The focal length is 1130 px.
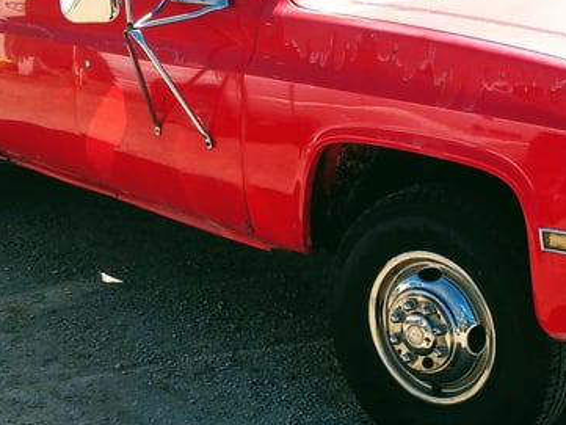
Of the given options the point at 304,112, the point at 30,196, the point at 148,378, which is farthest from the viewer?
the point at 30,196

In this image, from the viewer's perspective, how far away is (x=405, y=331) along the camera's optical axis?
12.0ft

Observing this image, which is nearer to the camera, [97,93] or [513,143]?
[513,143]

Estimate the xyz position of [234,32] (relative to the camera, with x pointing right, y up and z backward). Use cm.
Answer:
(-17, 64, -403)

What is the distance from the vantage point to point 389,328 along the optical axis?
3707 millimetres

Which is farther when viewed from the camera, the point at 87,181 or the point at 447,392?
the point at 87,181

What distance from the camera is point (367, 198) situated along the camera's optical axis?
4.02 metres

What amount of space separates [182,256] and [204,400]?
1.67 m

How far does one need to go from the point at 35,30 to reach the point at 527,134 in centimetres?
265

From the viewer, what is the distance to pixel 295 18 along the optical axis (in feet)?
12.5

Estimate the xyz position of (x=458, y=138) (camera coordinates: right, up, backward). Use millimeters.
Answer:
(516, 216, -3289)

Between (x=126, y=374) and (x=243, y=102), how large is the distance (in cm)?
121

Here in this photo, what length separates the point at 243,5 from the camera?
13.2ft

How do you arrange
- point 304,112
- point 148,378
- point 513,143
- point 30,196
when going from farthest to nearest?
point 30,196
point 148,378
point 304,112
point 513,143

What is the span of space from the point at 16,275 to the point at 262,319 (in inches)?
53.0

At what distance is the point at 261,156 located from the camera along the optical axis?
397 centimetres

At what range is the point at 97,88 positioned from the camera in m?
4.66

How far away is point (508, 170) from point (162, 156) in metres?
1.67

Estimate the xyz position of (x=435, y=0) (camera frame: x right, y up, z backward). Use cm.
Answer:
(52, 73, -385)

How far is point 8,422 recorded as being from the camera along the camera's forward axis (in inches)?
161

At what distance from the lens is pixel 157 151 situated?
14.6 ft

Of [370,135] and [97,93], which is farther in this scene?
[97,93]

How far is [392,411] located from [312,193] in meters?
0.78
